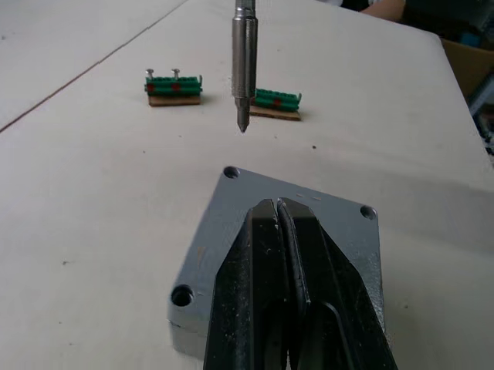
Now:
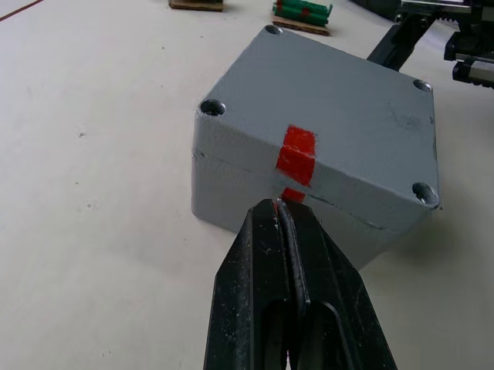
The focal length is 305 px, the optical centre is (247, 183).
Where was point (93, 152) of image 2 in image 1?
[75, 280]
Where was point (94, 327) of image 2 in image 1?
out of view
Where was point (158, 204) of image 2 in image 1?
[137, 334]
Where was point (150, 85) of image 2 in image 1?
[131, 196]
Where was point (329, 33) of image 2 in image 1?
[301, 118]
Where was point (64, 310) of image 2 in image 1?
out of view
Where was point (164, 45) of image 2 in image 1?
[145, 149]
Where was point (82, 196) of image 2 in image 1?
[64, 332]
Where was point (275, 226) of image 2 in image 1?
on the gripper
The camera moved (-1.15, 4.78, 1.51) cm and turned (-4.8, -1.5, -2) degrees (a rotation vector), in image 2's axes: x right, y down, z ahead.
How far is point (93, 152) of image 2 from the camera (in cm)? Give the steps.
In image 1: (75, 280)
Lens distortion: small
With the camera's turn undone = (75, 280) rotated by (4.8, 1.5, 2) degrees = (86, 246)
Disparity in y = 246 - 152 = 94 px
Pixels from centre = 246 - 183 = 63 px
Depth = (focal length * move down - pixels from centre * move ahead) / disparity = (305 * 4.78 - 63 * 1.51) / 94 = (1457.9 - 95.13) / 94 = 1362.77 / 94 = 14.5 cm
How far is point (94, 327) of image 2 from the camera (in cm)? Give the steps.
In image 1: out of view, so can't triangulate
Depth by eye ~ 10.1 cm
